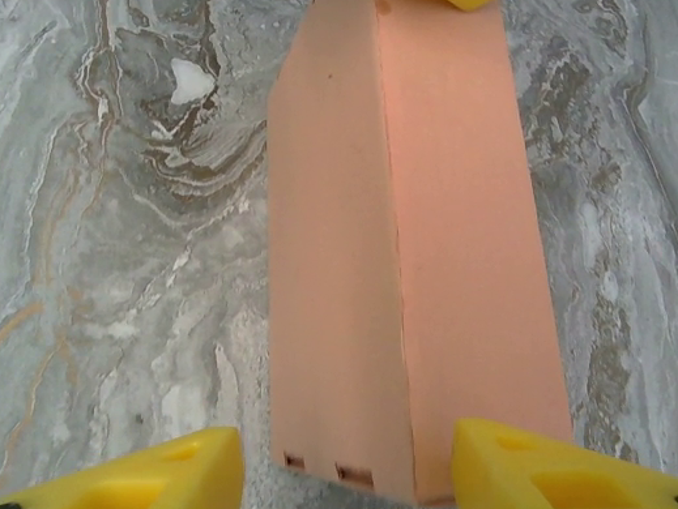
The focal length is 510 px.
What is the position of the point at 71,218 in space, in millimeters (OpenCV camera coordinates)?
(-94, -13, 178)

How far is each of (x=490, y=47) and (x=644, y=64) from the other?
0.288 metres

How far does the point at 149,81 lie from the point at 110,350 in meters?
0.107

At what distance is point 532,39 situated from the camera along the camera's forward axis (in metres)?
0.308

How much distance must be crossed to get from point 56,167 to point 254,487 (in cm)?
13.3

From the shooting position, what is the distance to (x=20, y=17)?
19.1 centimetres

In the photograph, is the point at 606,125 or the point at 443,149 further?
the point at 606,125

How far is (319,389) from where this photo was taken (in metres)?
0.141

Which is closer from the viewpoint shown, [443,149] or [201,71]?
[443,149]

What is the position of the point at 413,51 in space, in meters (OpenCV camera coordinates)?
(0.018, -0.048, 0.121)

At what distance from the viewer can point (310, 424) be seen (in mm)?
146

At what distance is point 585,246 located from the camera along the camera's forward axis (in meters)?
0.276

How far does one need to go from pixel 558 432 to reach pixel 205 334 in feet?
0.403

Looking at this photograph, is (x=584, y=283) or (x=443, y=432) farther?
(x=584, y=283)

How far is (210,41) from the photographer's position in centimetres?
22.0

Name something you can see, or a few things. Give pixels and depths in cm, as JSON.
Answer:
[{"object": "paper box", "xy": [436, 226], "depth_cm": 11.0}]

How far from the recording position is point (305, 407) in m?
0.152

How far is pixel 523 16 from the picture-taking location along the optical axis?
0.311 meters
